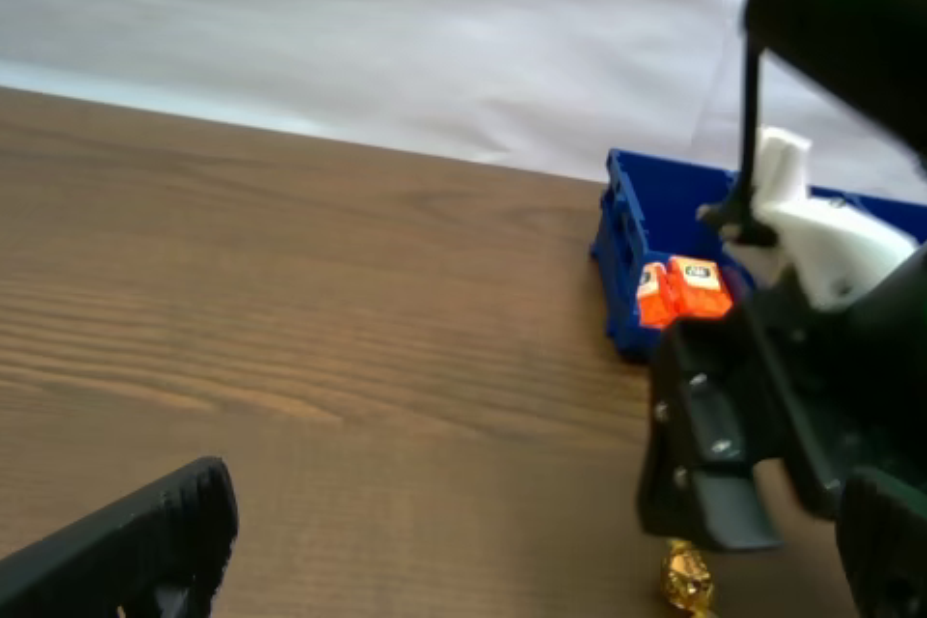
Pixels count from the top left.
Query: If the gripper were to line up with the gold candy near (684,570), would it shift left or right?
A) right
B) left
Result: A
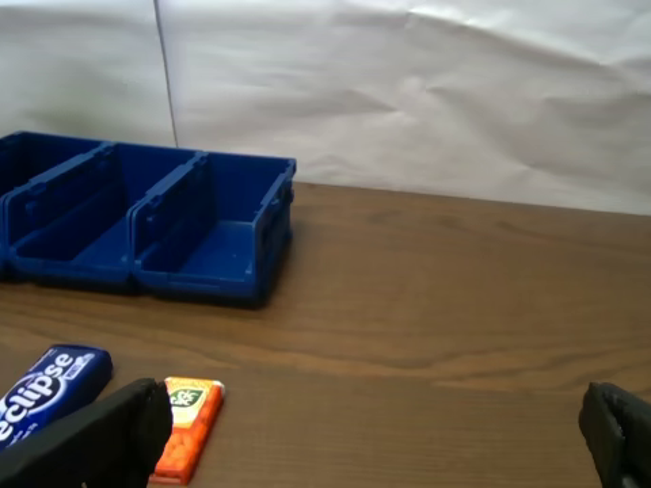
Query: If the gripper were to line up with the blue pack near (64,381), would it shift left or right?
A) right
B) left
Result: B
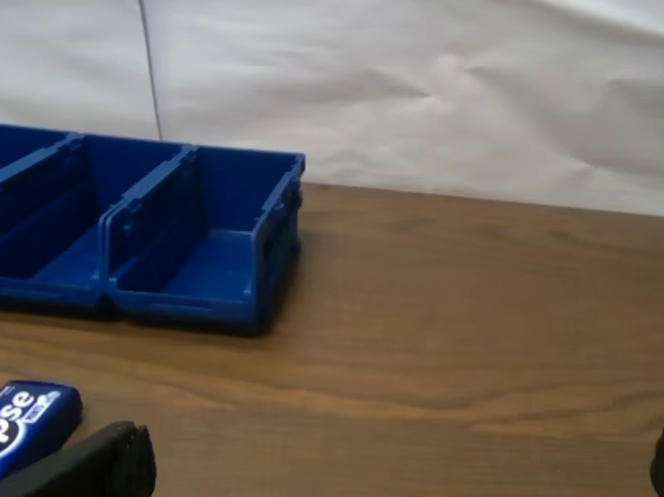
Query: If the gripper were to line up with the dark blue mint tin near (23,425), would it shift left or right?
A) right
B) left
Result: B
